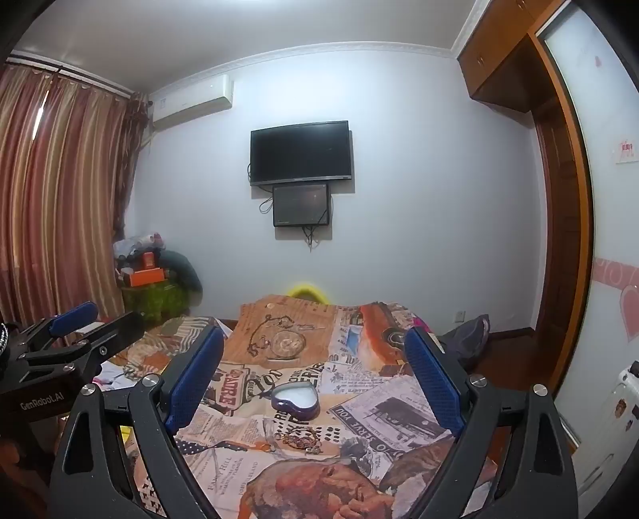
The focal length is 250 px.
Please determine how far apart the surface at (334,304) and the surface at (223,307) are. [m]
0.91 meters
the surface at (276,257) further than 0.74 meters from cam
Yep
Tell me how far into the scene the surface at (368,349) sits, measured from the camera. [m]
0.85 meters
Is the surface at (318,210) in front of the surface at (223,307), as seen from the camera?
Yep
